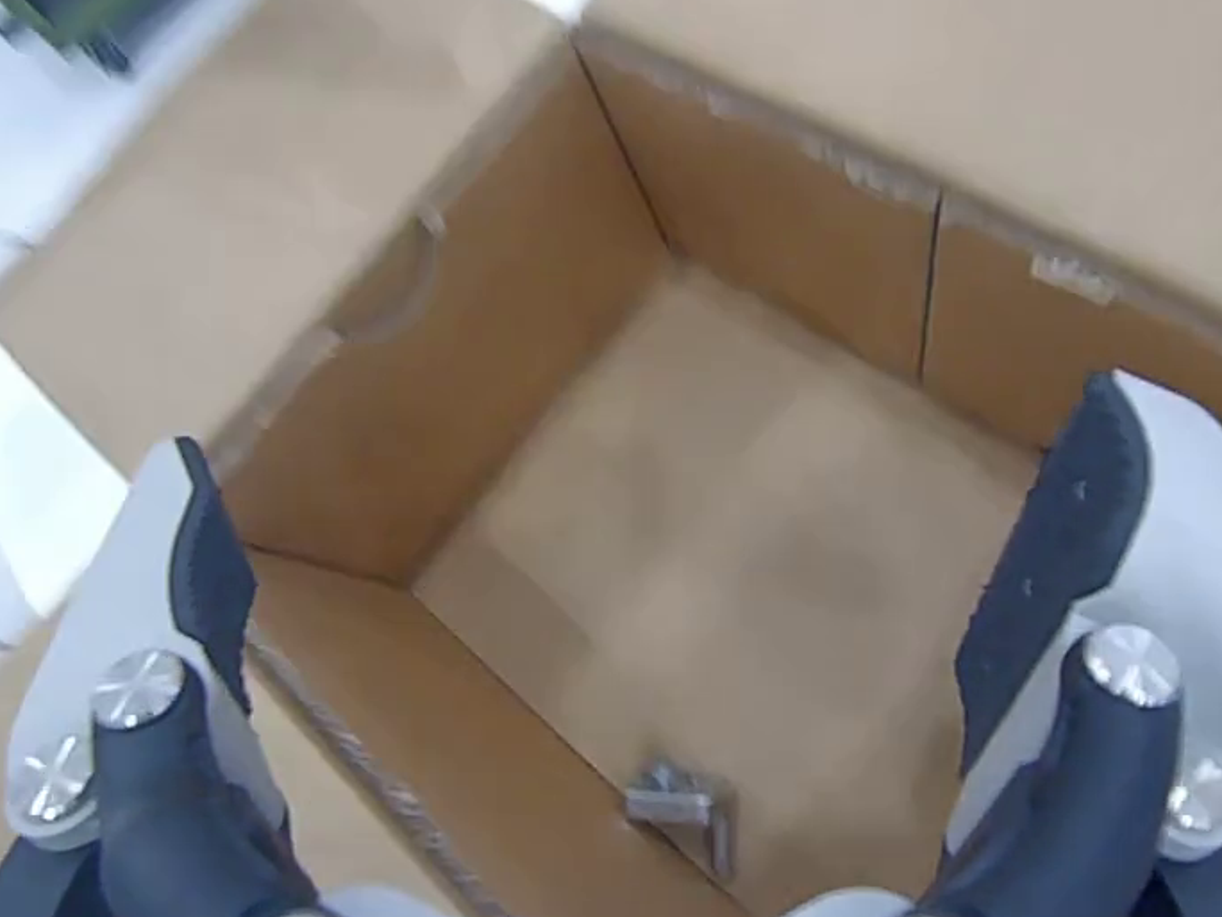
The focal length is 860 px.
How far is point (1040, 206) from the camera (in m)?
0.23
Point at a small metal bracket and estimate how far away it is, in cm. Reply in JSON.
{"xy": [694, 812], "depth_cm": 33.9}
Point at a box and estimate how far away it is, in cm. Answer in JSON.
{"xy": [622, 386], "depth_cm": 42.6}
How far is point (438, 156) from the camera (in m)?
0.30
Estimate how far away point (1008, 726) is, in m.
0.08
